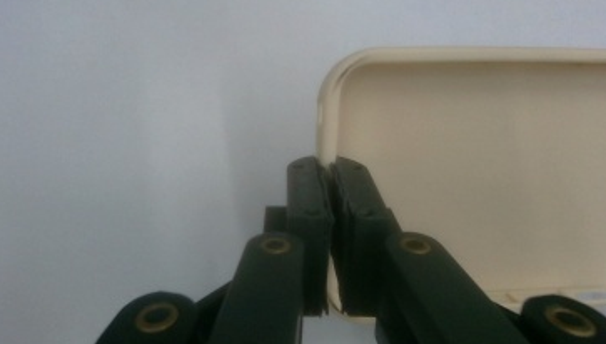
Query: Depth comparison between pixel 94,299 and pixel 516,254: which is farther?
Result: Pixel 94,299.
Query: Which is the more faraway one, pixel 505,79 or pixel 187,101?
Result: Pixel 187,101.
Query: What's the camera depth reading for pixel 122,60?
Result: 16.4 cm.
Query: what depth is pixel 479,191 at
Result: 9.7 cm.
